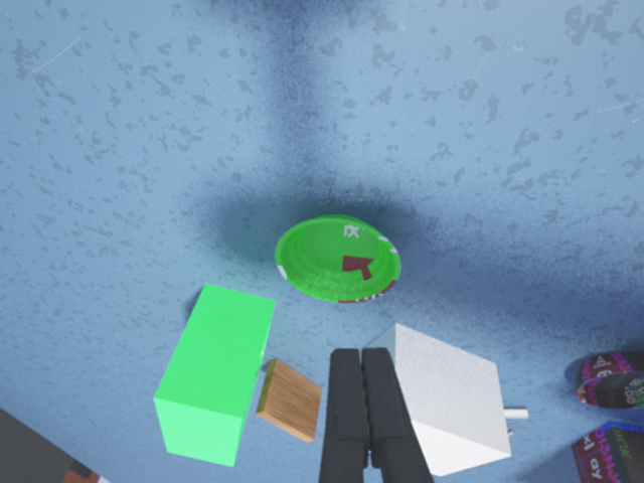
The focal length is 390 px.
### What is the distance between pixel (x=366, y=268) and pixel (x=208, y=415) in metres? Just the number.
0.11

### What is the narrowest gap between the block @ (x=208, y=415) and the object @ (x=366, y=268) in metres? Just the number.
0.04

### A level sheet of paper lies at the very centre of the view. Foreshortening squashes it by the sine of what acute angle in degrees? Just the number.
44

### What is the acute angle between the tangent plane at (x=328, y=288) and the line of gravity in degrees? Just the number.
35

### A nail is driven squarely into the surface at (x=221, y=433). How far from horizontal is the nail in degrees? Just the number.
90

